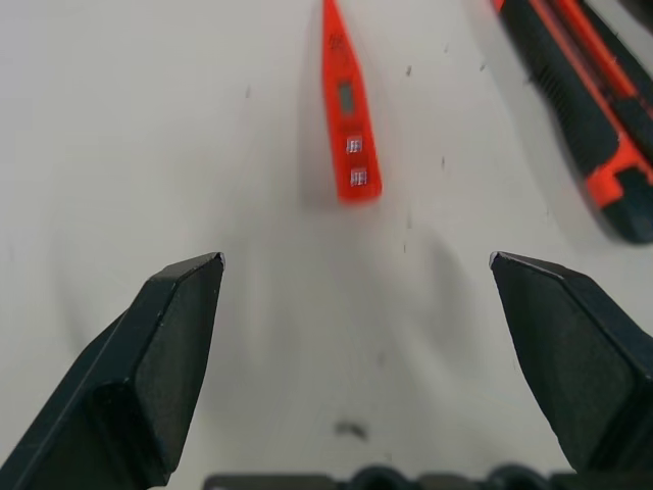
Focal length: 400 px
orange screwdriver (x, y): (344, 113)
